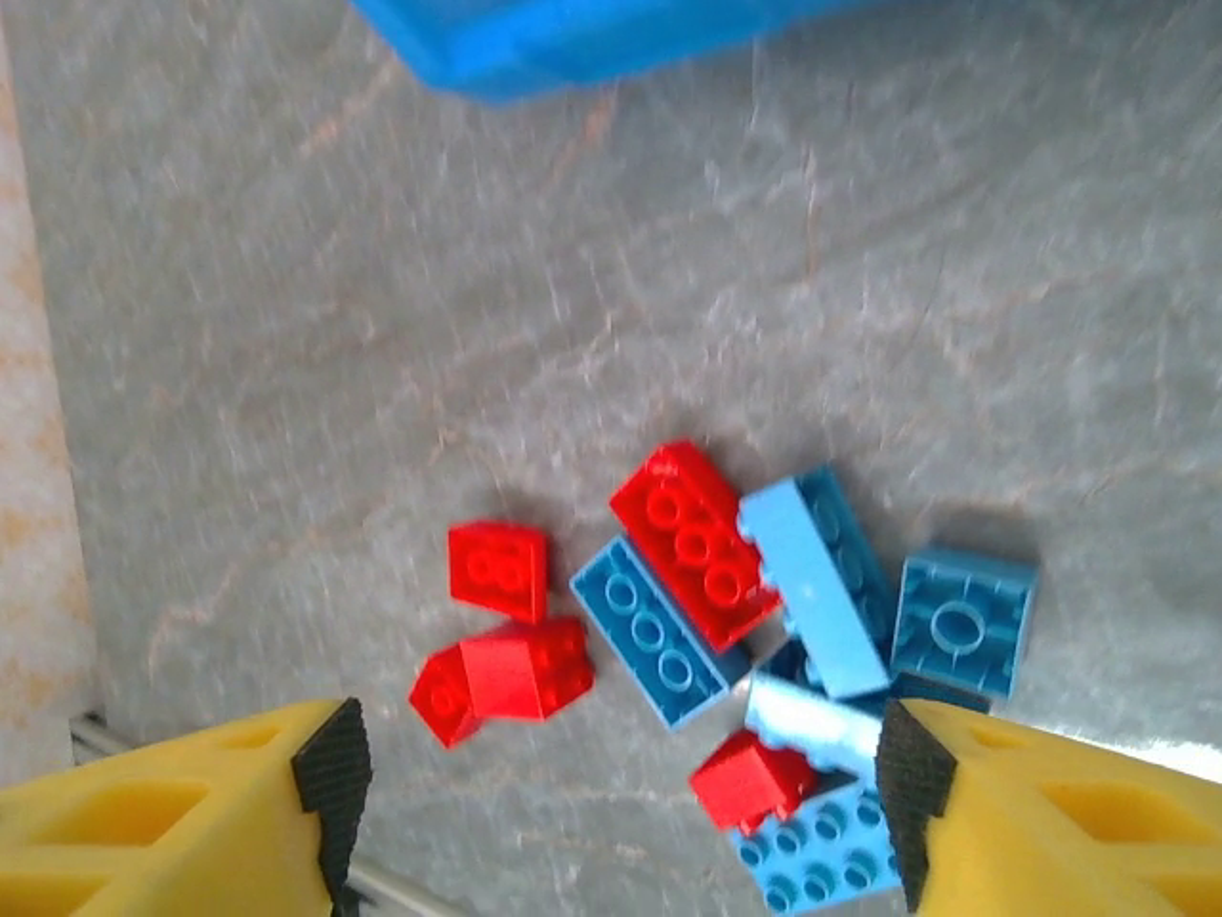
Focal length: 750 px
Prompt: To place the light blue brick at pixel (821, 564) at the horizontal centre of the image, should we move it left or right?
Response: left

Prompt: How far should the blue lego at pixel (669, 658) move left/right, up/down and forward/back, in the camera's frame, to reach where the light blue brick at pixel (821, 564) is? I need it in cm.
Response: right 4.0cm, up 4.0cm, back 4.8cm

